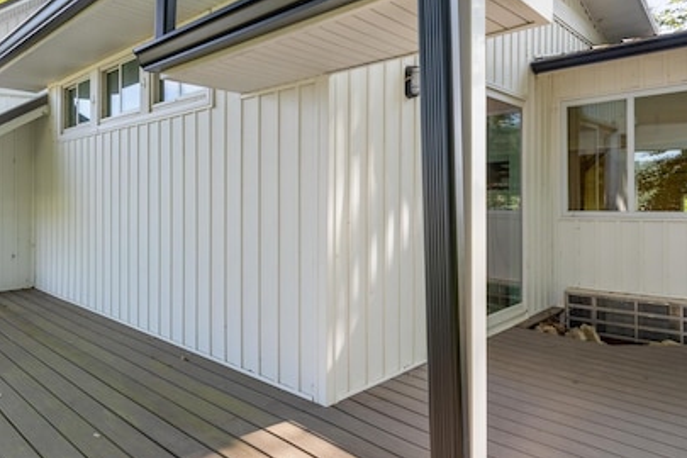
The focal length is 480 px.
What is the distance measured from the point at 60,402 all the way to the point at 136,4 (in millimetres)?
2944

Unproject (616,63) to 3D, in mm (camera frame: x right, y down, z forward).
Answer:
(2691, -1676, 5321)

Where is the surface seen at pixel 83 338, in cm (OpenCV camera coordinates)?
(-241, 102, 414)

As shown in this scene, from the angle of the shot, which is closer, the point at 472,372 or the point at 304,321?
the point at 472,372

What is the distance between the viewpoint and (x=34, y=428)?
2.51 m

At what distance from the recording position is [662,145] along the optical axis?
5.17 m

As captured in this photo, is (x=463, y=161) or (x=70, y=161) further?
(x=70, y=161)

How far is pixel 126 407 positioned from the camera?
2847mm

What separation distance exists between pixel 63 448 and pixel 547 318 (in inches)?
184

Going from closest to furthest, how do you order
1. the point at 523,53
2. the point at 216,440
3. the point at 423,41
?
the point at 423,41
the point at 216,440
the point at 523,53

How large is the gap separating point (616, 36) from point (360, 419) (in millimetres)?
7362

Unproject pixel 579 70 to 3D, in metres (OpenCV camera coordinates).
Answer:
(2.43, -1.69, 5.52)

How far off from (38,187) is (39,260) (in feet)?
3.41

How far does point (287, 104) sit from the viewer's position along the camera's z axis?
10.6ft

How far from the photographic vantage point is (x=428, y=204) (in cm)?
165

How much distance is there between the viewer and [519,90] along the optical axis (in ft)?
17.5

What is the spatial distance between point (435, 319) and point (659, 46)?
455 centimetres

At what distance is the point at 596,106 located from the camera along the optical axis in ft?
18.0

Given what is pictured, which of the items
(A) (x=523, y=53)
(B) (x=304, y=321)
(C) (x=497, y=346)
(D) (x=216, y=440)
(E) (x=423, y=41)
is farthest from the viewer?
(A) (x=523, y=53)

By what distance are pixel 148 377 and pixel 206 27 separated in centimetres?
245

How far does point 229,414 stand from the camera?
2869 mm

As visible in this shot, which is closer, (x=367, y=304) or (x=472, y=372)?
(x=472, y=372)

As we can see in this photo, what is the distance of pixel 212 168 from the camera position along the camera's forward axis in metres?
3.73
